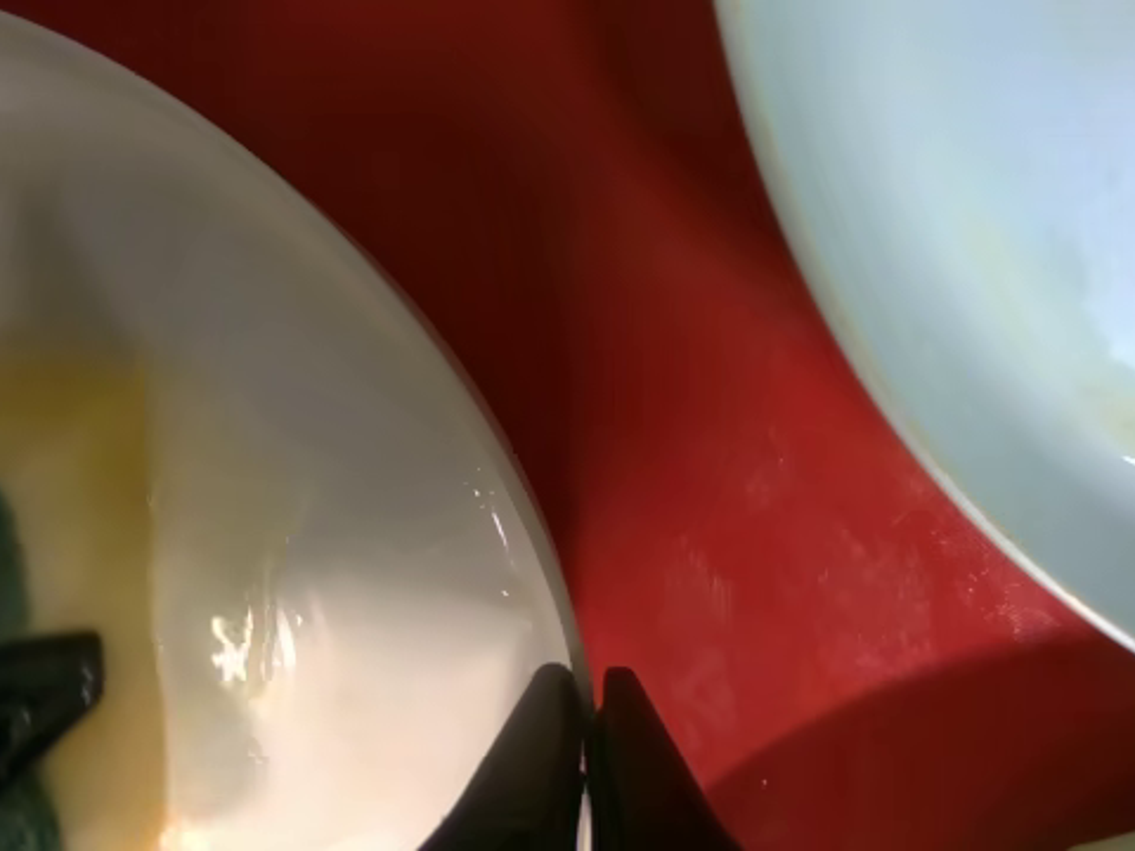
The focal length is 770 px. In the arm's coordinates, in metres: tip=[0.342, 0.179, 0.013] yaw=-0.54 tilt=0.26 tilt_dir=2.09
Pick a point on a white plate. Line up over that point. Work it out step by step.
White plate: at (1053, 166)
Spot straight below the gripper: (612, 621)
Offset right in the image ≈ 0.047 m
Offset up in the image ≈ 0.063 m
Image right, in the arm's axes = (cos(yaw), sin(yaw)) = (cos(-0.54), sin(-0.54)) = (0.858, -0.514)
Image up, in the arm's axes = (-sin(yaw), cos(yaw)) = (0.514, 0.858)
Move = offset right * image right + offset up * image up = 0.047 * (0.858, -0.514) + 0.063 * (0.514, 0.858) = (0.073, 0.030) m
Target = tip + move = (0.342, 0.179) + (0.073, 0.030) = (0.415, 0.209) m
Length of the move = sqrt(0.073^2 + 0.030^2) = 0.079 m
Already lined up (within 0.02 m)? 0.079 >= 0.02, so no
